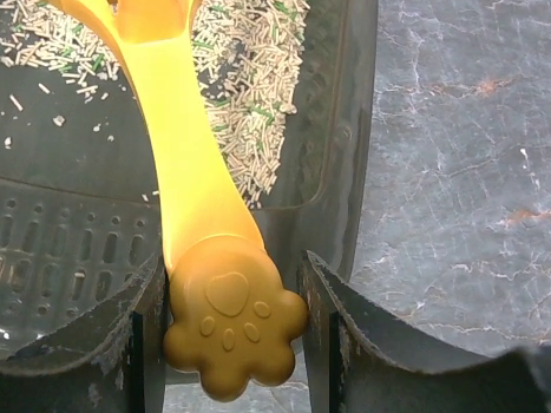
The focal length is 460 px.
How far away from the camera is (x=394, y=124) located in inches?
12.78

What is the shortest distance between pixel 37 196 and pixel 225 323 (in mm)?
107

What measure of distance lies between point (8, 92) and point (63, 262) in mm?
127

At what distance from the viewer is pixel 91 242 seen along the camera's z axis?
0.18m

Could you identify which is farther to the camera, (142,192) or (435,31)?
(435,31)

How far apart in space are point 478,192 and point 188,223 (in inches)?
10.52

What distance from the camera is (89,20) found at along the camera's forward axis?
0.14 metres

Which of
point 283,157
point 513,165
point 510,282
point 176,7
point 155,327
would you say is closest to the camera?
point 155,327

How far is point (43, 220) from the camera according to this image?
0.17 metres

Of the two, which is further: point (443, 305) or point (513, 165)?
point (513, 165)

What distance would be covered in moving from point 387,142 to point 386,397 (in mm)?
271

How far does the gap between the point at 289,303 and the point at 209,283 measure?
0.86 inches

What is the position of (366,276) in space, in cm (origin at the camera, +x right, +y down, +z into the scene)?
(5.7, 4.4, 29.4)

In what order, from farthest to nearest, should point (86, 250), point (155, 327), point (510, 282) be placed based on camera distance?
point (510, 282) → point (86, 250) → point (155, 327)

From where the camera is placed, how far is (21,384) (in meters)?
0.04

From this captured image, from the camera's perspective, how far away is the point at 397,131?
12.76 inches

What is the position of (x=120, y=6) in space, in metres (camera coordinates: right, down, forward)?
(-0.043, -0.056, 0.126)

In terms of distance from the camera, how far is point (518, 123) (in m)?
0.36

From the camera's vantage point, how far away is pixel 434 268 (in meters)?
0.31

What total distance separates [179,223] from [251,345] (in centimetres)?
3.8

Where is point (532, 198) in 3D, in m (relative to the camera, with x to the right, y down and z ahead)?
(0.189, -0.006, 0.351)

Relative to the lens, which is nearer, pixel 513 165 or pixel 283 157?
pixel 283 157

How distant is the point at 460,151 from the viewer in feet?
1.11
